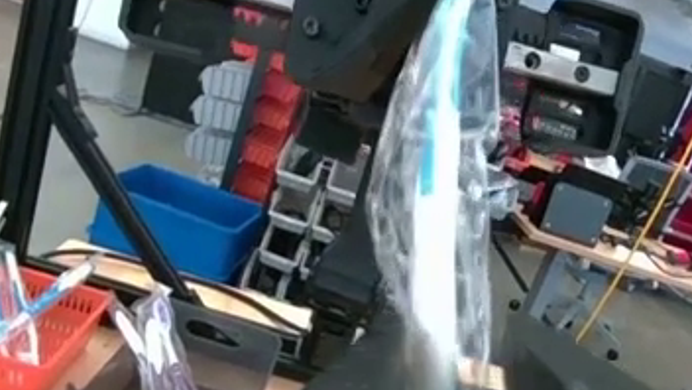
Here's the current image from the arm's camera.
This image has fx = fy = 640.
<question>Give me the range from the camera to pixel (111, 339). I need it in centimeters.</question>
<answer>68.3 centimeters</answer>
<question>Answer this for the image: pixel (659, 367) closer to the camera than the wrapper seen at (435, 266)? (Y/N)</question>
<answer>N</answer>
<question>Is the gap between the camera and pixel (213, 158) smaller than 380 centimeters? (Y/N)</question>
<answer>Y</answer>
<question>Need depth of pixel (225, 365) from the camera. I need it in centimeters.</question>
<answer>64.1 centimeters</answer>
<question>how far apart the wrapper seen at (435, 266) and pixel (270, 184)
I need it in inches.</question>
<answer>101.1 inches</answer>
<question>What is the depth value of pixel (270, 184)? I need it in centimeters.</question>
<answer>265.7 centimeters</answer>
